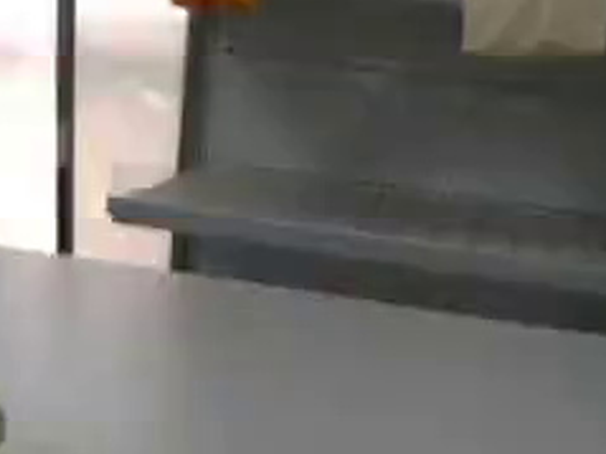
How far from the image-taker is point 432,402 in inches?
18.89

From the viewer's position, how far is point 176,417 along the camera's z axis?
0.436 m

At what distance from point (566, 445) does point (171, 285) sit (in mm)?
350

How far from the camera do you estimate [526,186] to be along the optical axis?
152.0 cm

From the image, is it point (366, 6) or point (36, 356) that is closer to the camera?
point (36, 356)

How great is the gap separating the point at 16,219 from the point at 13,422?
1707mm

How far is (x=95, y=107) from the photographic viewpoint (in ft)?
5.906

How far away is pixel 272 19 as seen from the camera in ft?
5.168

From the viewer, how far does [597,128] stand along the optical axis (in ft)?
4.823

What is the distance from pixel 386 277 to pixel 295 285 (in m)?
0.178

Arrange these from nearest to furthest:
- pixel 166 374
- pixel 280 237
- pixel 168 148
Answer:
pixel 166 374, pixel 280 237, pixel 168 148

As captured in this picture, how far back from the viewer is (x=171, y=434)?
0.416 metres

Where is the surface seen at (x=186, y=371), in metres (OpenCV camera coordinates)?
(-0.068, 0.086, 0.502)

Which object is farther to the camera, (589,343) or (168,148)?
(168,148)

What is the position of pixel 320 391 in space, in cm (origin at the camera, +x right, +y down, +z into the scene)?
(1.1, 9.6, 48.5)

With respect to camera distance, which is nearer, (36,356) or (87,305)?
(36,356)

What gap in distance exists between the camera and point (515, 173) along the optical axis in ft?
4.986

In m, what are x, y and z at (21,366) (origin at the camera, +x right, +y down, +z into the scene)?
(-0.157, 0.080, 0.488)

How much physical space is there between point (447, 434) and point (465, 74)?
115.6 centimetres

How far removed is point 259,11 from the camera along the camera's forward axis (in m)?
1.578

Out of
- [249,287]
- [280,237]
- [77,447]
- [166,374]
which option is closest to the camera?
[77,447]

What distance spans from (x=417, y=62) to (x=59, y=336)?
1.105m

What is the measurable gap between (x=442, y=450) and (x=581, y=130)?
117.5 centimetres
